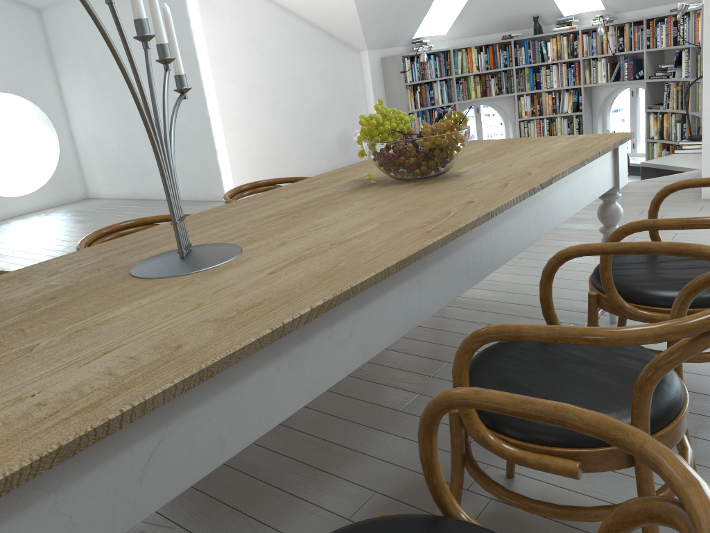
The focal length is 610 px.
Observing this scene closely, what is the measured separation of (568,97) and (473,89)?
1.37 meters

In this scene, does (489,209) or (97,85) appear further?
(97,85)

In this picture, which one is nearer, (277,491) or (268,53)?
(277,491)

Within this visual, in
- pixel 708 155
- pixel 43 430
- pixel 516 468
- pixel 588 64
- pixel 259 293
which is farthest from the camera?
pixel 588 64

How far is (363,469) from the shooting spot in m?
1.90

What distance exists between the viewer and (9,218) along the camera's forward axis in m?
8.15

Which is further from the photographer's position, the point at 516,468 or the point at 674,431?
the point at 516,468

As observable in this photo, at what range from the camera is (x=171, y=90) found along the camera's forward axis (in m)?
7.10

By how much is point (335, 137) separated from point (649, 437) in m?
7.68

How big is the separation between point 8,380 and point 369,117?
137 centimetres

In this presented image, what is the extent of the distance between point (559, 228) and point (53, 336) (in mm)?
3581

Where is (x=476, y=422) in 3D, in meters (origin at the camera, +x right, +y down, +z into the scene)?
(0.24, 0.34, 1.21)

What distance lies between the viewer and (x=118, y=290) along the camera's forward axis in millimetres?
1310

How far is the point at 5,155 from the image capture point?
572 inches

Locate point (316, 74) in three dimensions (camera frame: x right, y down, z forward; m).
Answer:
(-0.49, -2.21, 7.83)

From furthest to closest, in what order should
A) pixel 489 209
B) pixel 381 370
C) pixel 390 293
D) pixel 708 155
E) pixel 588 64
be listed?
1. pixel 588 64
2. pixel 708 155
3. pixel 381 370
4. pixel 489 209
5. pixel 390 293

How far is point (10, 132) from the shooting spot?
14597 millimetres

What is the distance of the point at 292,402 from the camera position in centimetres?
108

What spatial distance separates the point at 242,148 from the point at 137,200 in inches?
80.5

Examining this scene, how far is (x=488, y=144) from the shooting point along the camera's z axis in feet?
8.82

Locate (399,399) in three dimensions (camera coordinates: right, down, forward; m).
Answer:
(0.17, 0.56, 2.27)

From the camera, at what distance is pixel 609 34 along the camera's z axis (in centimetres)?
828

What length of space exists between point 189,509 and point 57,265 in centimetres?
82
